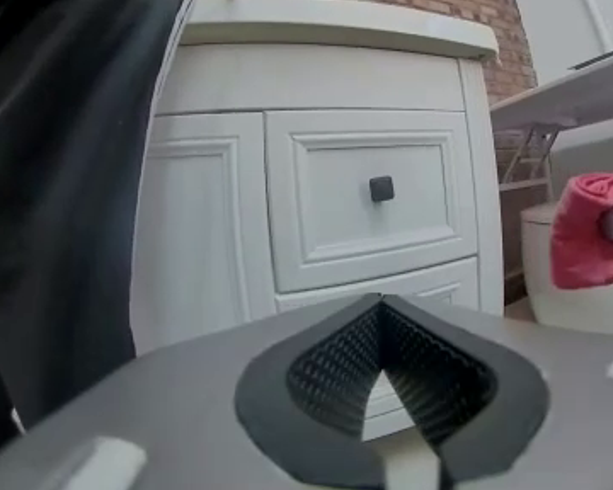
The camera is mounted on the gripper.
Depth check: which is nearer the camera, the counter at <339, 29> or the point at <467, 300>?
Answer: counter at <339, 29>
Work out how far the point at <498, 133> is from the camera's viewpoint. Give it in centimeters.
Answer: 76.4
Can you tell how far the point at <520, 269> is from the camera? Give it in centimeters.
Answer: 84.1
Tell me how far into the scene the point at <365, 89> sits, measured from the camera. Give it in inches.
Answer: 11.3
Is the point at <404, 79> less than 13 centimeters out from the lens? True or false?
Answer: false
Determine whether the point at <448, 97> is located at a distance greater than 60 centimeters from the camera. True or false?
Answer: false
